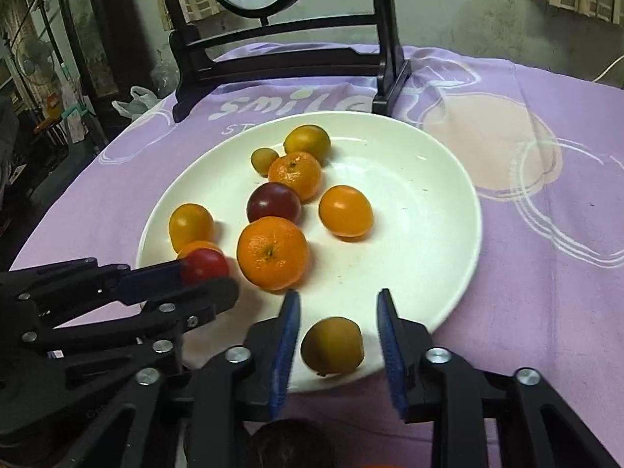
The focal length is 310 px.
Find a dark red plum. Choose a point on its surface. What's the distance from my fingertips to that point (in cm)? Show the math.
Where the fingertips would meet: at (341, 304), depth: about 12.9 cm
Dark red plum: at (272, 203), depth: about 20.5 cm
Forward = object depth - fingertip depth = 20.5 - 12.9 = 7.6 cm
Right of the fingertips: about -4.6 cm
Down from the fingertips: about -4.9 cm
Distance = sqrt(forward^2 + right^2 + down^2) = sqrt(7.6^2 + (-4.6)^2 + (-4.9)^2) = 10.1 cm
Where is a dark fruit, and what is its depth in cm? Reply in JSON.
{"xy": [289, 454], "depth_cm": 11.5}
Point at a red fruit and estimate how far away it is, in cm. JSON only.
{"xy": [204, 264], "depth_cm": 16.0}
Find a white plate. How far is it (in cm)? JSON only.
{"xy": [411, 230], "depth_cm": 21.2}
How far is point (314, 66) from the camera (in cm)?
37.3
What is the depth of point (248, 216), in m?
0.21
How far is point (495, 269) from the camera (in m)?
0.18
